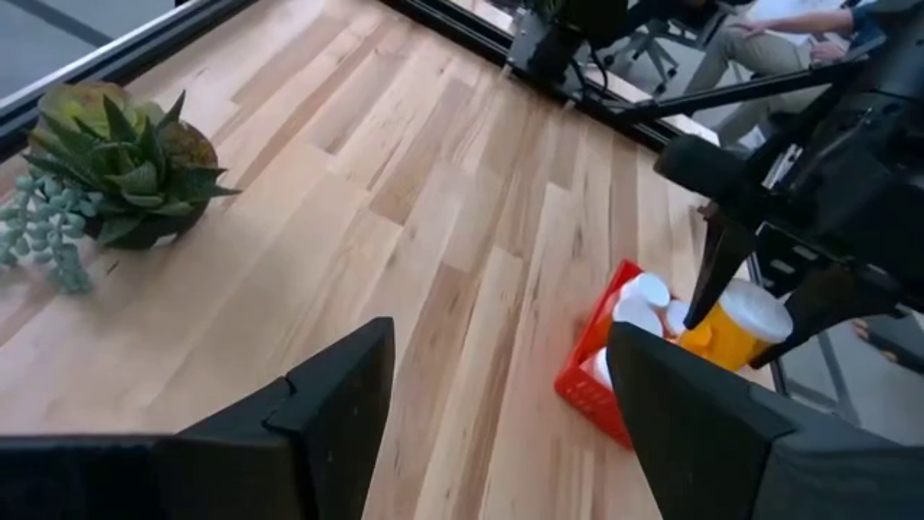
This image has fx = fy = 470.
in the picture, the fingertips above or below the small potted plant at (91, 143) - below
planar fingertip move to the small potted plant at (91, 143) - 211 mm to the left, then 32 mm up
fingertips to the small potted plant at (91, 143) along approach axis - 158 mm
